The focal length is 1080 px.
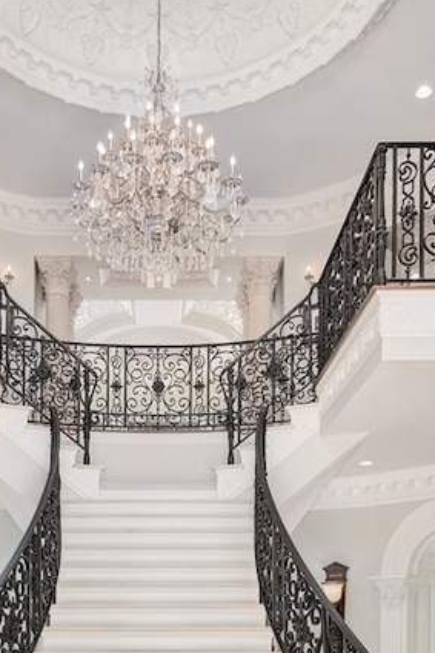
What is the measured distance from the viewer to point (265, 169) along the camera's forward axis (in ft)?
38.8

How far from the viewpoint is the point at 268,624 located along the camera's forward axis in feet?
24.8

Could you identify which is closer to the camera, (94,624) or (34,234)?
(94,624)

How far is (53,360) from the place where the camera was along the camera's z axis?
436 inches

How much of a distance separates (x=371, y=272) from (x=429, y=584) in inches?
254

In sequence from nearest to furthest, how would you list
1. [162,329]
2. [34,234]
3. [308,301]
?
[308,301] < [34,234] < [162,329]

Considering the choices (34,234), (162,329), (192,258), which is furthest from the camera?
(162,329)

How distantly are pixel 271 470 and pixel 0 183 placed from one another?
4818 millimetres

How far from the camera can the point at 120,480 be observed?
36.2 ft

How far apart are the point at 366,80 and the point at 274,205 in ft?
11.4

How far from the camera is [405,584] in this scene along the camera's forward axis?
11.8 m

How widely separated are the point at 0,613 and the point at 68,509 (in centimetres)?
272

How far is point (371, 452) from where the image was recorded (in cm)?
997

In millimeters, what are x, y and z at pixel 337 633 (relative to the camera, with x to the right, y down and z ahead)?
(654, 1686, 5906)

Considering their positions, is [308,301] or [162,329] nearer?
[308,301]

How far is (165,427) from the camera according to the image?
11.7m

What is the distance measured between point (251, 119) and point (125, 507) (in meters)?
3.88

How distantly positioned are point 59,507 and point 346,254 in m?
3.08

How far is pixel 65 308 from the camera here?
13.1 meters

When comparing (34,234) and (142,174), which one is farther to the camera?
(34,234)

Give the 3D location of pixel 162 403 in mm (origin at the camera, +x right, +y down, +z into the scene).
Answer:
(-643, 890, 12397)

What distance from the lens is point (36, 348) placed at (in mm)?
10895

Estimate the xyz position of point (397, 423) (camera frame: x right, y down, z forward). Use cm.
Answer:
(141, 76, 854)
